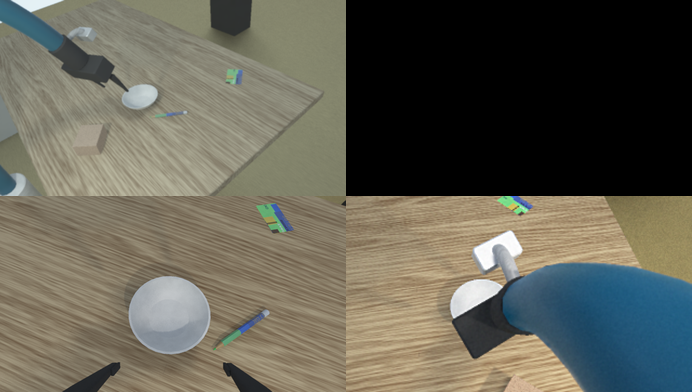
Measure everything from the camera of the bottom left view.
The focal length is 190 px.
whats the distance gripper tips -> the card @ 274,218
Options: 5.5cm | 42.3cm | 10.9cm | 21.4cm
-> 42.3cm
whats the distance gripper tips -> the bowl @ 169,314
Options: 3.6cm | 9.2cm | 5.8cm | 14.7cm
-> 14.7cm
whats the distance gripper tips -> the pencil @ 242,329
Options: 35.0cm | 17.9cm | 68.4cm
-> 17.9cm
